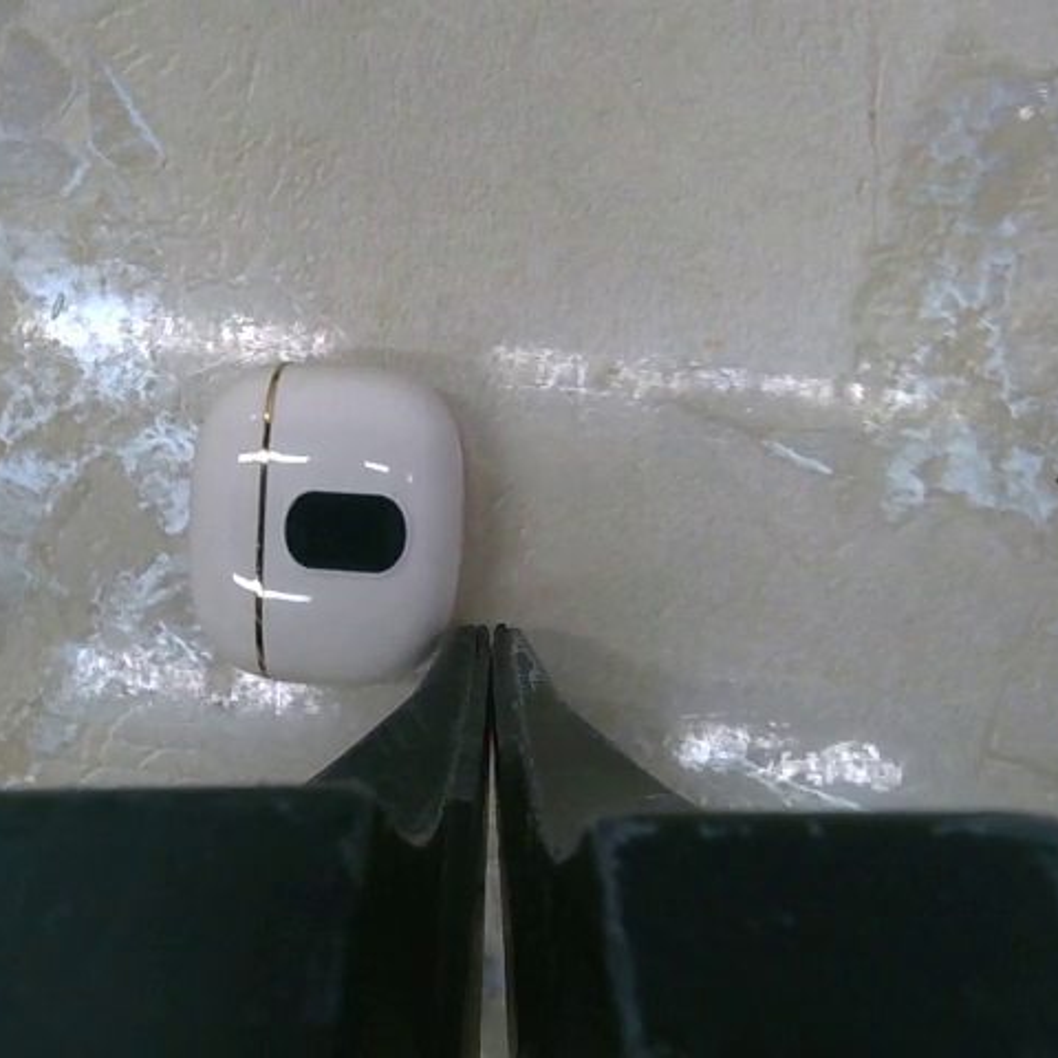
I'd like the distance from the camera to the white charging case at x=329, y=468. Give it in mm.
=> 134
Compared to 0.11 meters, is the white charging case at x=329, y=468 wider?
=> no
